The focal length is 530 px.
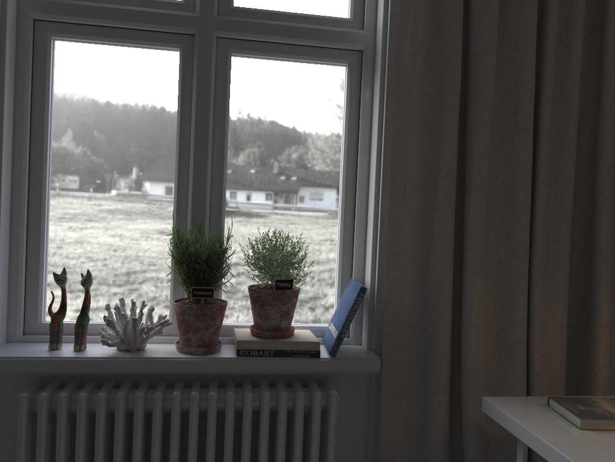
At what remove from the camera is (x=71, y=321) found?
1.60 meters

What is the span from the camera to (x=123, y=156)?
161cm

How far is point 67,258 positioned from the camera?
5.23 feet

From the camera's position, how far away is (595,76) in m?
1.63

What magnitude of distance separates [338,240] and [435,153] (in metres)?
0.42

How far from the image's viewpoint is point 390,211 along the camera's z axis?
1530 mm

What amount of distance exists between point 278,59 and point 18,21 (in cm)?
75

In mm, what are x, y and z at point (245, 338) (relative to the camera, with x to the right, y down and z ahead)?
(-175, 309, 1500)

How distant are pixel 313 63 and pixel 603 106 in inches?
34.3

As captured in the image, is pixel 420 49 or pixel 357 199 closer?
pixel 420 49

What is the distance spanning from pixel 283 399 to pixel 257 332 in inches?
7.8

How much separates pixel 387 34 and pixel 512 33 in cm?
36

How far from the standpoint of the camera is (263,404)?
144cm

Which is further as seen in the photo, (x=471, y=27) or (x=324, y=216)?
(x=324, y=216)

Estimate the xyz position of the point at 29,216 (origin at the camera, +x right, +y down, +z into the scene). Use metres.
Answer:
(-0.81, -0.04, 1.55)

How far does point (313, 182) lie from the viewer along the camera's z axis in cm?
170

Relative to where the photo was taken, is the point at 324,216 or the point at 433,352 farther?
the point at 324,216

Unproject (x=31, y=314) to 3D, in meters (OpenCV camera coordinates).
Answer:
(-0.81, 0.25, 1.56)

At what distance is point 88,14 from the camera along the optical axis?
1.53 metres

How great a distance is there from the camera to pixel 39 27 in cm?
154

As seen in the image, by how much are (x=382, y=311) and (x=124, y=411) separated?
77 centimetres
